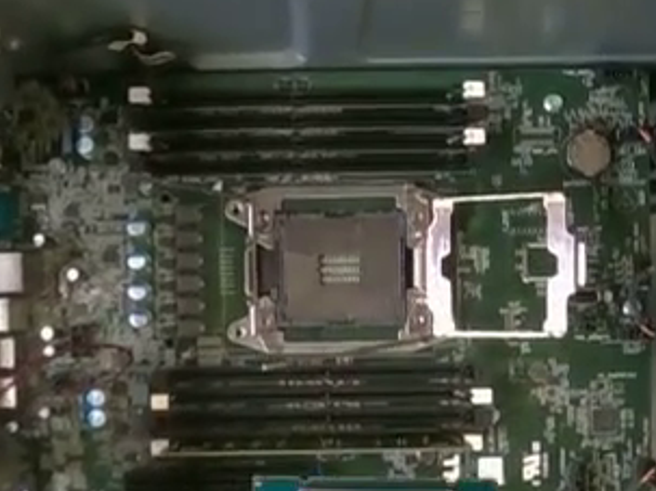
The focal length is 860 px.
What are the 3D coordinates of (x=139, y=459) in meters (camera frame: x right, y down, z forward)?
(-0.087, 0.099, 0.387)

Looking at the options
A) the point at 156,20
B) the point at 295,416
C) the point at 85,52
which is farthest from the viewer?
the point at 295,416

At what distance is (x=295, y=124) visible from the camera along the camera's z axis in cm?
39.6

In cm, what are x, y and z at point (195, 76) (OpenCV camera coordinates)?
(-6.0, -7.6, 39.3)

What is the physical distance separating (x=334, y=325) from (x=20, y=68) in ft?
0.581

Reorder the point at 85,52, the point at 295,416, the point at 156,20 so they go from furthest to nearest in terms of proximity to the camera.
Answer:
1. the point at 295,416
2. the point at 85,52
3. the point at 156,20

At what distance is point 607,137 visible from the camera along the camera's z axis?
401mm

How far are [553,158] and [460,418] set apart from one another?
12.7 centimetres

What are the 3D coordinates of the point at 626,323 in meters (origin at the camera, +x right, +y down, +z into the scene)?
(0.138, 0.037, 0.397)

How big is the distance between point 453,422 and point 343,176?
0.124 metres

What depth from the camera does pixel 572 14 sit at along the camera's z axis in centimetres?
33.6

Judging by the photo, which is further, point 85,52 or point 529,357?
point 529,357

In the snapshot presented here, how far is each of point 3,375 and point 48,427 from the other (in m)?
0.033

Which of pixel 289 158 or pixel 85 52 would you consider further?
pixel 289 158

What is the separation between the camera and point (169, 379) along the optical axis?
0.382 metres

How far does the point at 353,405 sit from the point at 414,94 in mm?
144

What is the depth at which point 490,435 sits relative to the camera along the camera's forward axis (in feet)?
1.290

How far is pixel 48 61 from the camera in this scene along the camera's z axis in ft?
1.225

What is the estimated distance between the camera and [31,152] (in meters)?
0.394

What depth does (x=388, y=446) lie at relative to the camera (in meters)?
0.389

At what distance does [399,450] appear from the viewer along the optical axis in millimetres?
390

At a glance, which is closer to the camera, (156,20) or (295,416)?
(156,20)

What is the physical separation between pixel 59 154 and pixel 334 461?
190mm
